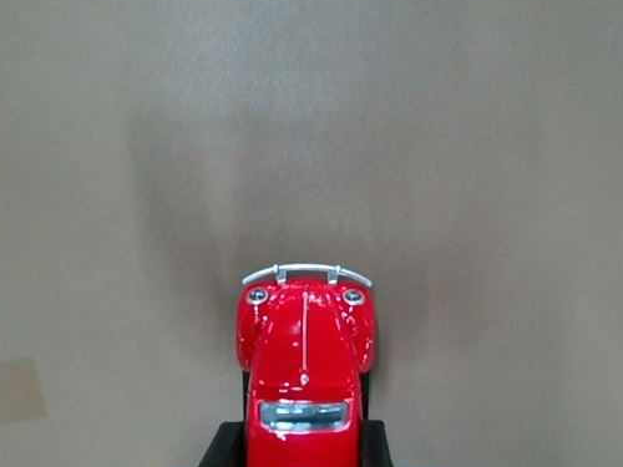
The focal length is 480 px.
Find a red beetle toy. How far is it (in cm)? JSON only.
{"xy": [305, 328], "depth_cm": 13.9}
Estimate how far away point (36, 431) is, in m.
0.175
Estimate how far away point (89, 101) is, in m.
0.160
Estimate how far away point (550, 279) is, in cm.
17.1
